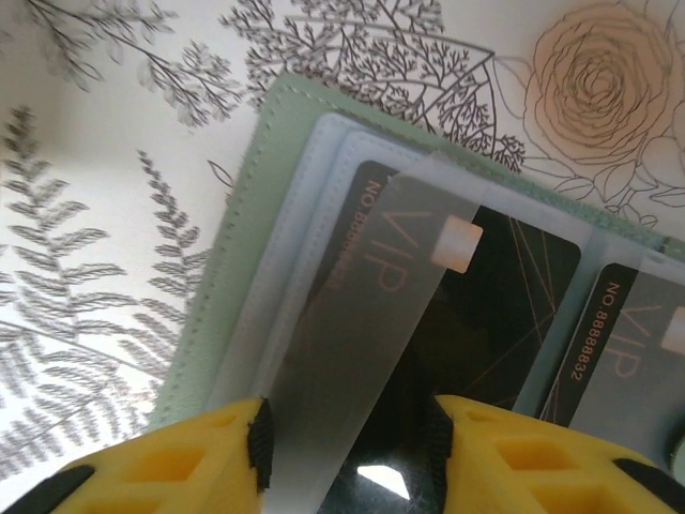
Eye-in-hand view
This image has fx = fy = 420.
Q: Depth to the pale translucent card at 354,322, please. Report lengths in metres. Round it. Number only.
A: 0.09
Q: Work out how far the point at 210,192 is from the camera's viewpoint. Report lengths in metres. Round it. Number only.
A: 0.10
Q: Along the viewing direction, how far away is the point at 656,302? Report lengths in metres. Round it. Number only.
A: 0.10
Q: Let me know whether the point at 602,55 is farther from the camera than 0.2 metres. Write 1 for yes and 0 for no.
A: 0
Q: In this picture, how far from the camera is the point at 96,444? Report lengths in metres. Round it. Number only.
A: 0.11
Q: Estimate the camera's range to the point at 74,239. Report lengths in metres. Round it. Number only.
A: 0.10
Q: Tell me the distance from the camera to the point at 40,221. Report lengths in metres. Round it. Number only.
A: 0.10
